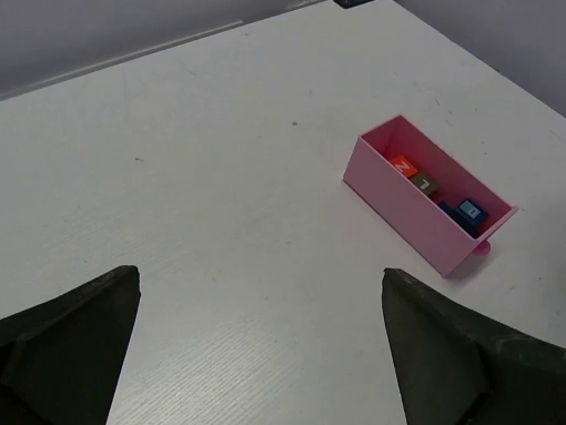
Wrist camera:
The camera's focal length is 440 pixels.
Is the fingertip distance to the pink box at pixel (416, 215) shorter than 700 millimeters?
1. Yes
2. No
1
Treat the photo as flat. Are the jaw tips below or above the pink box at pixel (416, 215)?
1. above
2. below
2
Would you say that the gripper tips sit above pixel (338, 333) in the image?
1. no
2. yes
2
